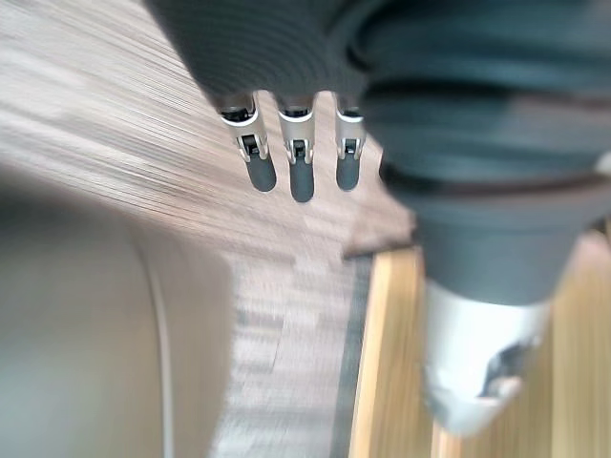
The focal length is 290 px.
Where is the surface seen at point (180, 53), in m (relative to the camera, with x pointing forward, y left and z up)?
(0.067, 0.031, 0.043)

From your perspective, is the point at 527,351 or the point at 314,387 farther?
the point at 314,387

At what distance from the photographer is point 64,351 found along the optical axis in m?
0.134

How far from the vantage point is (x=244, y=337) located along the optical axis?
503 millimetres

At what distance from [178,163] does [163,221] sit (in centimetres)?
10.7

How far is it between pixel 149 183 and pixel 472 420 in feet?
1.740

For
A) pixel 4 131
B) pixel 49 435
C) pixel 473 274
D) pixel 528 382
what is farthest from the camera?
pixel 4 131

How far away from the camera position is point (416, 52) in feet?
0.155

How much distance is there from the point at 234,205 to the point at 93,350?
0.413 m

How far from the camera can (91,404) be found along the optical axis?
13.4 cm

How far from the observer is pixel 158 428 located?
0.480ft

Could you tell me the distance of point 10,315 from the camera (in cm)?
12.9

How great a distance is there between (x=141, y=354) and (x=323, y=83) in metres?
0.157

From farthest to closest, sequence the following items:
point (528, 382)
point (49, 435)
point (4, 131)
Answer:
point (4, 131)
point (528, 382)
point (49, 435)

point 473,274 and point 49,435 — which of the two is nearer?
point 473,274

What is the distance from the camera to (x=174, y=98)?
519 mm

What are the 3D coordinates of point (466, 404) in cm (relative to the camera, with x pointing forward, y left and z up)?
(7.8, -4.2, -4.5)

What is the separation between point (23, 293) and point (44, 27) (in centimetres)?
56.4

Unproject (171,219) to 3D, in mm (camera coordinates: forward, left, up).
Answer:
(486, 240, 30)

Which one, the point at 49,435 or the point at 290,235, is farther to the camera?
the point at 290,235

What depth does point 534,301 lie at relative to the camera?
0.061 m

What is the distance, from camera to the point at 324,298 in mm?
579

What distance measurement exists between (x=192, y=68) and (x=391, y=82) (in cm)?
5.0
